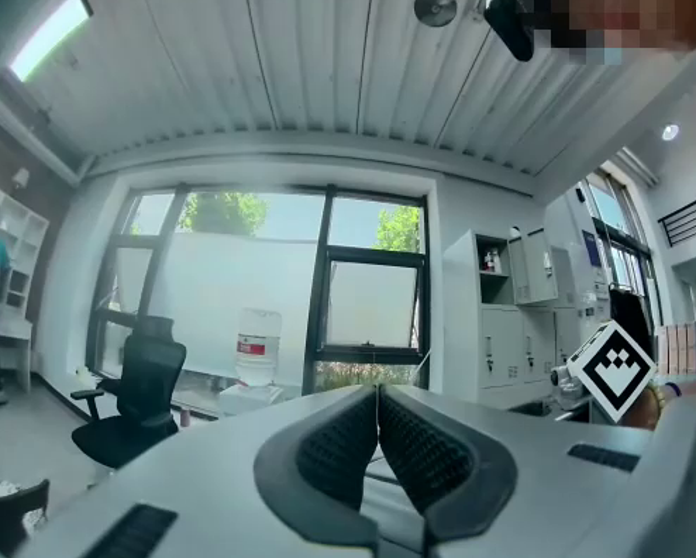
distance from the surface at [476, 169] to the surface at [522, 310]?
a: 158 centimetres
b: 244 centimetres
a
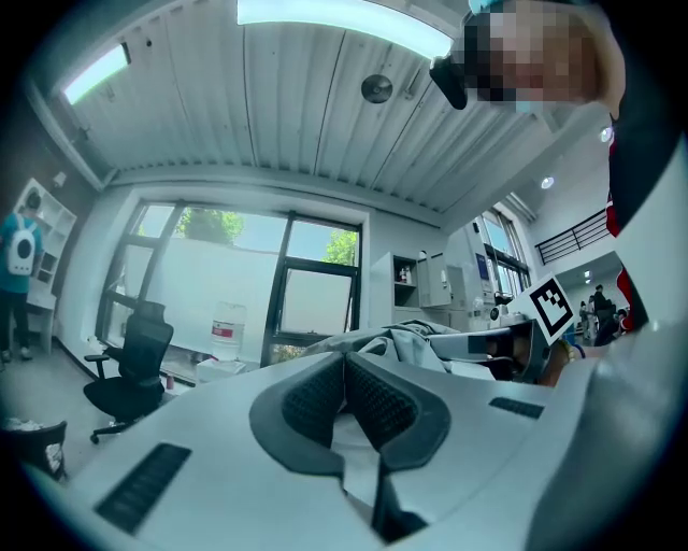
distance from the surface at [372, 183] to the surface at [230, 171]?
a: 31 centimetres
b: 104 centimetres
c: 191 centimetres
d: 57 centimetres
c
